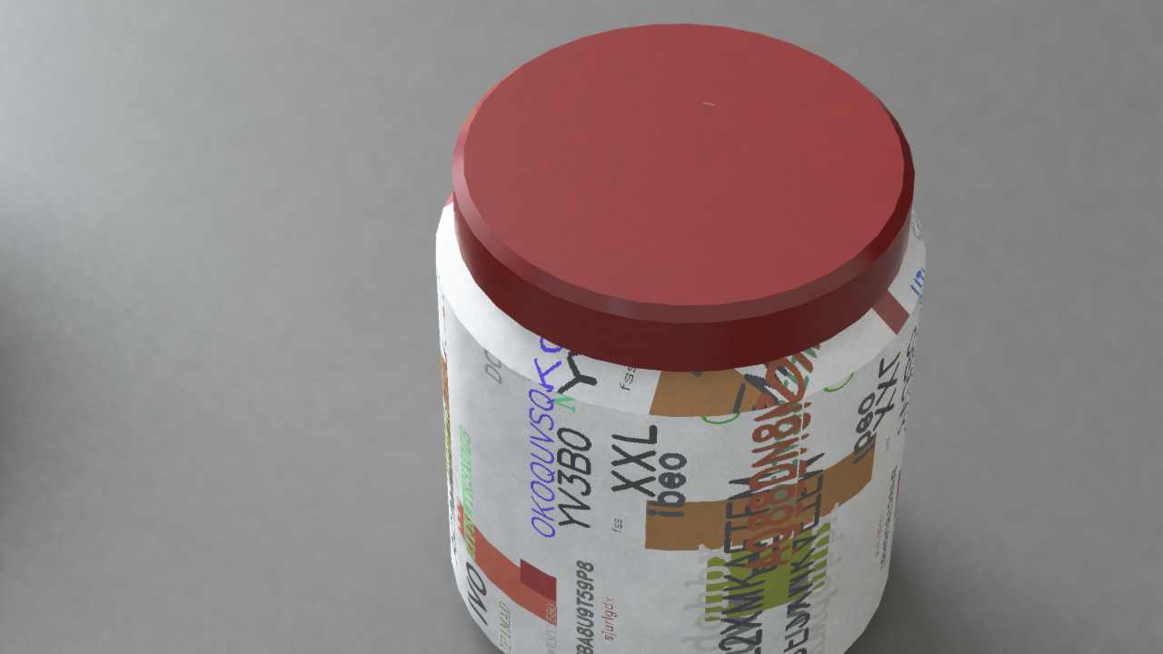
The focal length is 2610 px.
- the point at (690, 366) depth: 42.6 cm.
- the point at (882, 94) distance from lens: 62.6 cm.
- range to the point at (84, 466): 53.7 cm.
